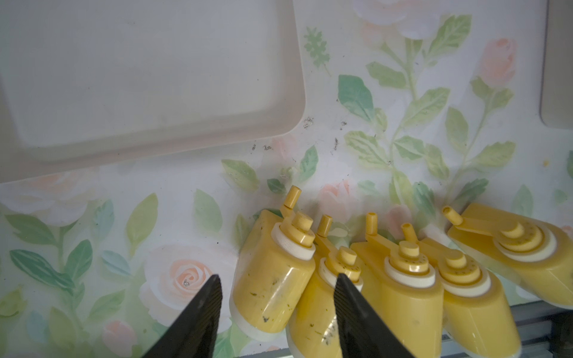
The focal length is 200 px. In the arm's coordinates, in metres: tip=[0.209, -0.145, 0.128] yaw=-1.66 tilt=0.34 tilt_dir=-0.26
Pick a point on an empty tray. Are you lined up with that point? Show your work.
Empty tray: pixel (139, 78)
Going straight down, the gripper lands at: (276, 235)
Error right in the picture ~ -0.127 m
Error up in the picture ~ 0.121 m
Picture right, in the arm's axes = (cos(yaw), sin(yaw)) = (cos(-1.66), sin(-1.66)) = (-0.089, -0.996)
Picture up, in the arm's axes = (-sin(yaw), cos(yaw)) = (0.996, -0.089)
Move = error right * picture right + error up * picture up = -0.127 * (-0.089, -0.996) + 0.121 * (0.996, -0.089) = (0.132, 0.116) m
New position = tip + move = (0.209, -0.145) + (0.132, 0.116) = (0.341, -0.029) m
Distance to move = sqrt(0.132**2 + 0.116**2) = 0.176 m
Lined up (within 0.02 m)? 0.176 >= 0.02, so no
